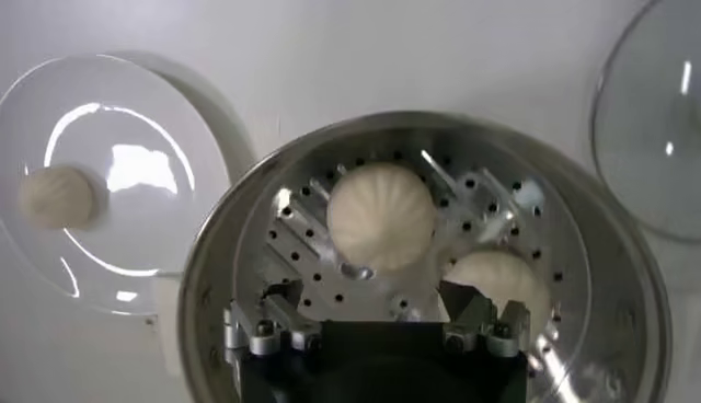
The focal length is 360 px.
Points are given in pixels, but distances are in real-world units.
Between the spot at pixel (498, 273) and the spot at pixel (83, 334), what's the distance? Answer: Approximately 23 inches
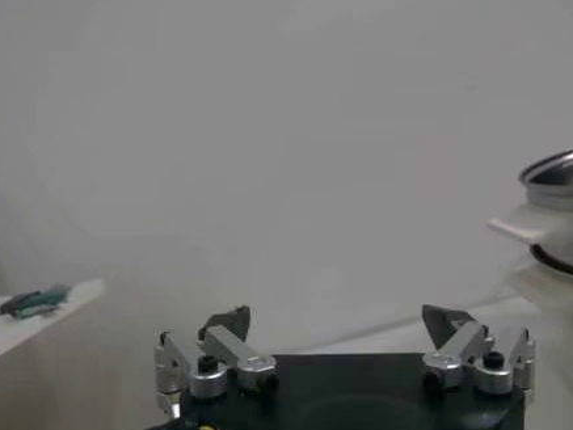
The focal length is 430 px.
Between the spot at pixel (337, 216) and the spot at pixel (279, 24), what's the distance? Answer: Approximately 12 inches
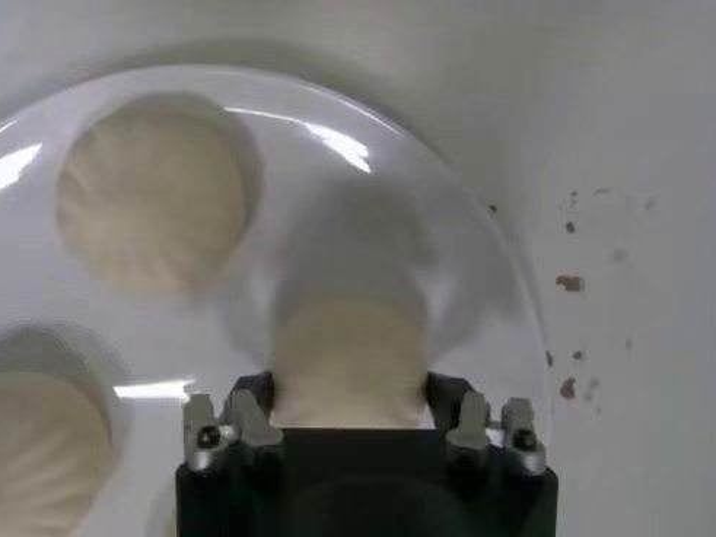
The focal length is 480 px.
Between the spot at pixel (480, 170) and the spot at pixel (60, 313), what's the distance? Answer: Approximately 9 inches
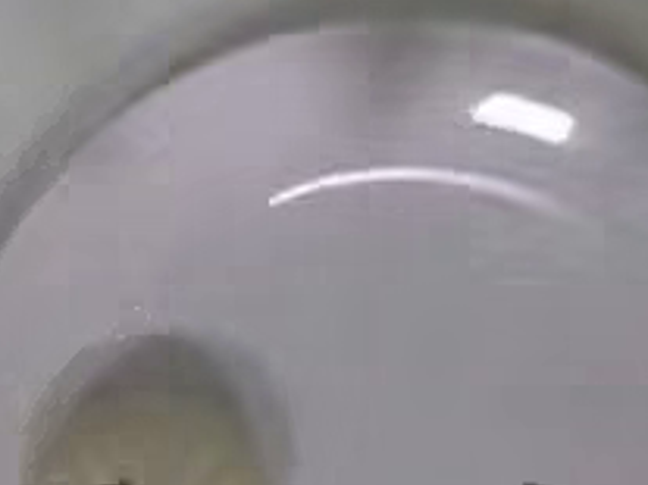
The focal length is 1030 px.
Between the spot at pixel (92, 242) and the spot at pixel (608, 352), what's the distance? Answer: Approximately 7 inches
